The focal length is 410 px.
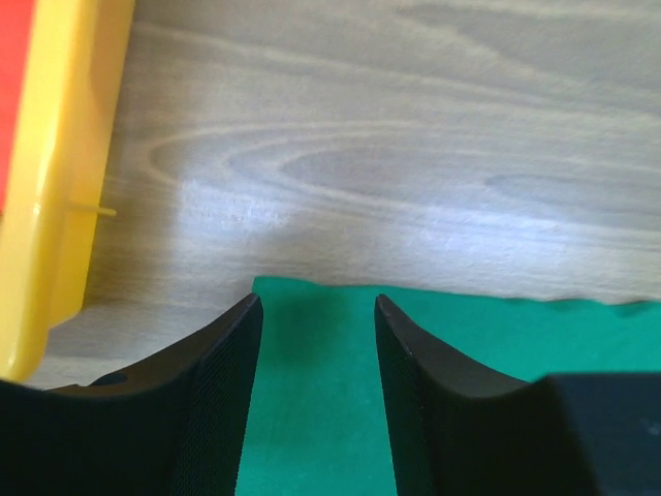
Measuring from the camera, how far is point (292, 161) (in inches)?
7.11

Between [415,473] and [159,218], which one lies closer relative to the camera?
[415,473]

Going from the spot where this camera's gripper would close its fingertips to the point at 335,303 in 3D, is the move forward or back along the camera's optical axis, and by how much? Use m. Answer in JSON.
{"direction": "forward", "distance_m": 0.033}

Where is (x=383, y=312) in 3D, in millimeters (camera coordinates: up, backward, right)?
(-18, -124, 15)

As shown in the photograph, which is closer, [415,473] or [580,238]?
[415,473]

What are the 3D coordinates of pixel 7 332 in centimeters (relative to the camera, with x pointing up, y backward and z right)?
(-2.2, -11.3, -9.2)

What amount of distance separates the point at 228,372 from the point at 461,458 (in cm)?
6.4

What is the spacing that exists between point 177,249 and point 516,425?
0.16 meters

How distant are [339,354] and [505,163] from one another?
0.12 meters

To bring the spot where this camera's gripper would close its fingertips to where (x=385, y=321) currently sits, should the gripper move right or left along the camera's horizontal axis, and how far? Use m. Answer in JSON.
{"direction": "right", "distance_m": 0.022}

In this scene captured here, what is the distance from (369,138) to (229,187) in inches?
2.60

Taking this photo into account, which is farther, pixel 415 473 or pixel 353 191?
pixel 353 191

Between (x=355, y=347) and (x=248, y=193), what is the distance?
0.08 metres

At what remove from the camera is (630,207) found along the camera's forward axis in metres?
0.20

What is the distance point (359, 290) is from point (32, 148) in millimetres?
128

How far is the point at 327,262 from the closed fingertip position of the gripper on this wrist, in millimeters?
38

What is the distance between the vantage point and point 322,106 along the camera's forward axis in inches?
7.11

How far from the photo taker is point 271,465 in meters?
0.18

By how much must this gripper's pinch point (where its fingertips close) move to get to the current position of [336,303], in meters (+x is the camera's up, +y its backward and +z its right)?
(-0.004, -0.033, 0.008)

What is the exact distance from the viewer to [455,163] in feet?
0.61

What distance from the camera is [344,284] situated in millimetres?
185

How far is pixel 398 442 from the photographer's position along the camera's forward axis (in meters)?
0.10

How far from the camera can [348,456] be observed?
18.3 cm

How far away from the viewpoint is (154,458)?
62 millimetres

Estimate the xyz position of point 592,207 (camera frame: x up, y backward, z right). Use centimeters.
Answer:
(2.2, -19.4, 12.5)
